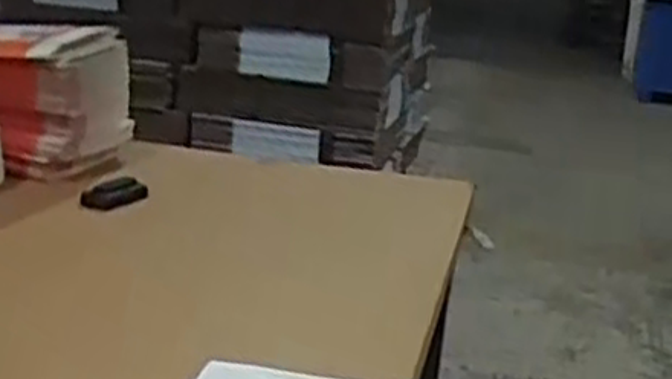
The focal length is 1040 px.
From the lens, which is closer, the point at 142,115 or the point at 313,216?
the point at 313,216

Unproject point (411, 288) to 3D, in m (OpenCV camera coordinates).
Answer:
(0.117, 0.153, 1.609)

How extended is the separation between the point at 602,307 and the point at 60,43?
5.989 feet

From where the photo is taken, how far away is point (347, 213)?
156.8 centimetres

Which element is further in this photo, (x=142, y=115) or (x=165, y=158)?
(x=142, y=115)

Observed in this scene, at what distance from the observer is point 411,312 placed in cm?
162.8

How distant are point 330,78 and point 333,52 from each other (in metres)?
0.07

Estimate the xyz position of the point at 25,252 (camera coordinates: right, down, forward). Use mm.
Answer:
(-391, 80, 1305)

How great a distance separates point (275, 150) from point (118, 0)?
0.51m

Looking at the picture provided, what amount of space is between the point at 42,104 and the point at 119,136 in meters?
0.18

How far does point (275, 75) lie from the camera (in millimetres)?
2418

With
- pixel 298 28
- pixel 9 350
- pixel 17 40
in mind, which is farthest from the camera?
pixel 298 28

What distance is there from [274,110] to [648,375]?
43.94 inches

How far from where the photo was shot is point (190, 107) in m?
2.45

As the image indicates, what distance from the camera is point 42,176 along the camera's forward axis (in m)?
1.44

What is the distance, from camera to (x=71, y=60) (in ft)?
4.57

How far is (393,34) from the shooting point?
8.127 ft

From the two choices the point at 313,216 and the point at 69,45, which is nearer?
the point at 69,45

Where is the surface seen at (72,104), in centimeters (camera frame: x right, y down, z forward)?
(-35.5, -11.4, 140.1)

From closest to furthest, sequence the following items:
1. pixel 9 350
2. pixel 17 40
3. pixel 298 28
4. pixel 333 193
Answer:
pixel 9 350 → pixel 17 40 → pixel 333 193 → pixel 298 28

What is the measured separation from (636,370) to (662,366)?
0.09 m

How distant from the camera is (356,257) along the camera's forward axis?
5.236 ft

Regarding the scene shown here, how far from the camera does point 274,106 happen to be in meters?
2.45
